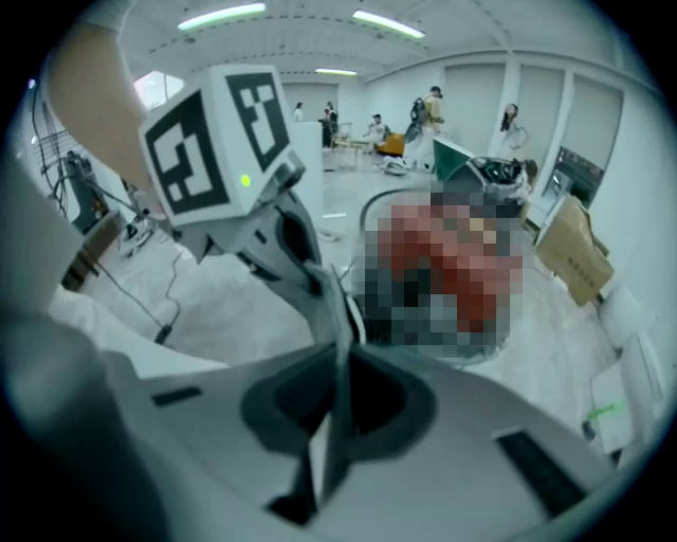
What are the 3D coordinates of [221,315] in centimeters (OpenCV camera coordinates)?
(-47.0, 19.1, 50.9)

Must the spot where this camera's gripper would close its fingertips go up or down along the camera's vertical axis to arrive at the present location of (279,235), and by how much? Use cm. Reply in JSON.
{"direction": "up", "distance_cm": 8.0}

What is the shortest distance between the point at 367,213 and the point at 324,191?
63.2cm

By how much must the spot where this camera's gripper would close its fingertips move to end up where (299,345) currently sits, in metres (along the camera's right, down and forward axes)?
(-0.136, 0.204, 0.368)

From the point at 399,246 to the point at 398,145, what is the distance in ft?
15.98

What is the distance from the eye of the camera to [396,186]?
1707mm

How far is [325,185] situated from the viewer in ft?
5.19

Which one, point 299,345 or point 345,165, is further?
point 345,165

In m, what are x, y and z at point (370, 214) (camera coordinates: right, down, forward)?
(0.188, -0.365, 1.078)

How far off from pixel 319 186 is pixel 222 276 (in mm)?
683

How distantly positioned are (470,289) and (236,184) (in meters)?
0.21

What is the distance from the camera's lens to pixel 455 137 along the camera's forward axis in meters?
2.33

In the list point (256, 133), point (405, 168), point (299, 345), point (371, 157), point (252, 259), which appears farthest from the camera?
point (371, 157)

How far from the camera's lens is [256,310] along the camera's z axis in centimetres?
54.4

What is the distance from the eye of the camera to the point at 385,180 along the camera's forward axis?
1870 millimetres

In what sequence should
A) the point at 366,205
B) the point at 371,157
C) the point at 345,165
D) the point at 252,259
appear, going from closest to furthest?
the point at 252,259, the point at 366,205, the point at 345,165, the point at 371,157

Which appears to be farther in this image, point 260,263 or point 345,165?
point 345,165

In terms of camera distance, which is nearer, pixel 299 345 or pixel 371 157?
pixel 299 345

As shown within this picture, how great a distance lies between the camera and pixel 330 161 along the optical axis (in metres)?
2.71

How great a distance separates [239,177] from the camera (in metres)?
0.07

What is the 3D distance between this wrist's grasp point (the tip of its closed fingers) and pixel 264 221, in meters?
0.11

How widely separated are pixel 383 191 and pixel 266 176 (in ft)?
5.59

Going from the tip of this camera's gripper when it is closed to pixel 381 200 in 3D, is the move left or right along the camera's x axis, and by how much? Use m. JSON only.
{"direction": "right", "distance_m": 0.319}

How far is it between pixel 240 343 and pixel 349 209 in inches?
42.77

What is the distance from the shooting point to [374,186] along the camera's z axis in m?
1.64

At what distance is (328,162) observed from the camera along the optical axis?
8.588ft

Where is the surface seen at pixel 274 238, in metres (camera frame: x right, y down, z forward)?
(-0.058, -0.023, 0.125)
